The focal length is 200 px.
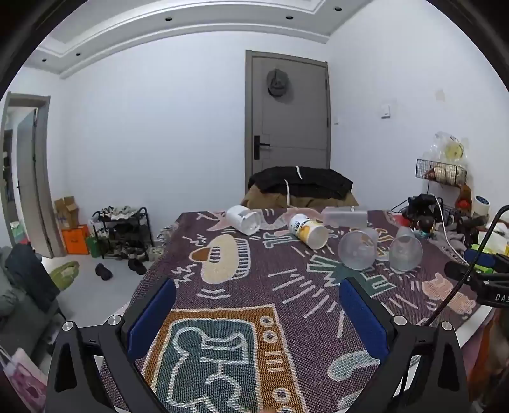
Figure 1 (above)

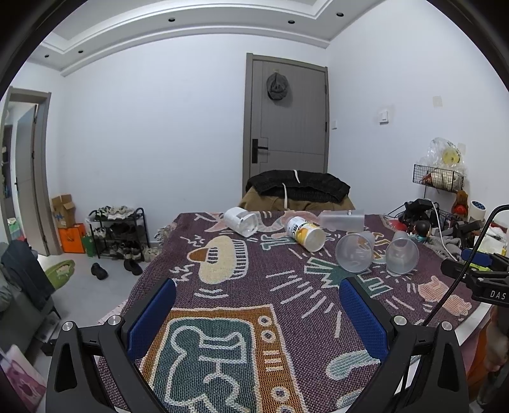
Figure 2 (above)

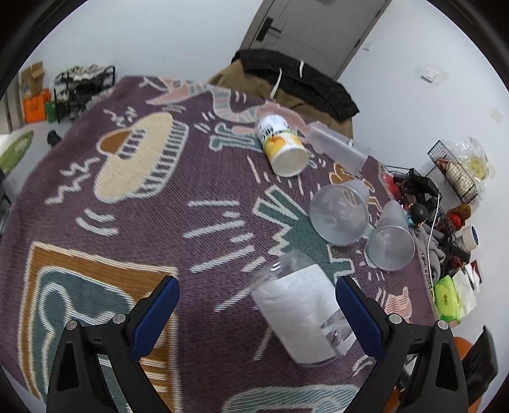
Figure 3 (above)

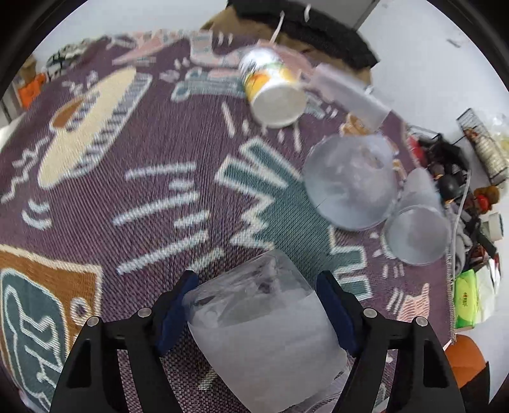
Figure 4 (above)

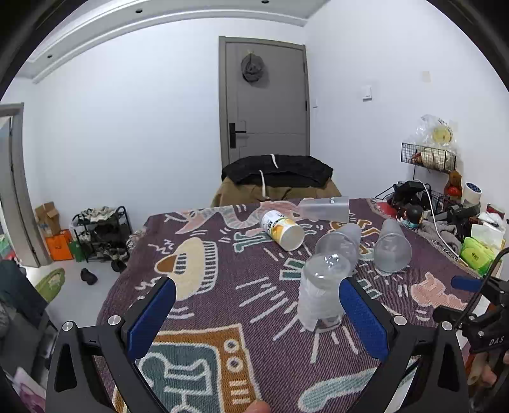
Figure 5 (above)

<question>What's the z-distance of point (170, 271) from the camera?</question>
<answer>roughly 14.7 in</answer>
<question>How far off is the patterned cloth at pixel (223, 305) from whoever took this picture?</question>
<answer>roughly 11.6 in</answer>
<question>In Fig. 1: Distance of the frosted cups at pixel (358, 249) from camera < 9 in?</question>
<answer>no</answer>
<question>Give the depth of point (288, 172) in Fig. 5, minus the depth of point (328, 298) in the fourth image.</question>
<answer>29.6 in</answer>
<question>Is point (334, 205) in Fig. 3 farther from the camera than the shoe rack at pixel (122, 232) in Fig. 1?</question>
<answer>no</answer>
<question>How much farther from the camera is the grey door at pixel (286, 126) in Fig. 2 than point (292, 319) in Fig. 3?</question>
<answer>64.0 in</answer>
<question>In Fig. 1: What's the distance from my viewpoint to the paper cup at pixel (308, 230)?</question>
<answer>roughly 18.3 in</answer>
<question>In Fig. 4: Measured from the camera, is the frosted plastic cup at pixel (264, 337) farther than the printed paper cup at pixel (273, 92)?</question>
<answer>no</answer>
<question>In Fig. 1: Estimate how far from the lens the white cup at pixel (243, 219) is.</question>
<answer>roughly 21.1 in</answer>
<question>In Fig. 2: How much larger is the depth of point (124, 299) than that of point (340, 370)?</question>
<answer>roughly 39.2 in</answer>
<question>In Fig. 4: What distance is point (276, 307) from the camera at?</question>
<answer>roughly 3.6 in</answer>
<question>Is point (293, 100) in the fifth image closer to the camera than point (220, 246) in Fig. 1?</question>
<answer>no</answer>
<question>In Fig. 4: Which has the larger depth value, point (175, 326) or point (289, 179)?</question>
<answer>point (289, 179)</answer>
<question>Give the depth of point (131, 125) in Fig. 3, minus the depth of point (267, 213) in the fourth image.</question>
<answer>3.5 in</answer>
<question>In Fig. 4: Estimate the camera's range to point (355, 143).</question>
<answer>roughly 5.2 in</answer>
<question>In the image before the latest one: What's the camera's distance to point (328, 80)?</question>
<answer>roughly 10.9 in</answer>
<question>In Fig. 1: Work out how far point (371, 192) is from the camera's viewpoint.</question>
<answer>roughly 52.0 in</answer>
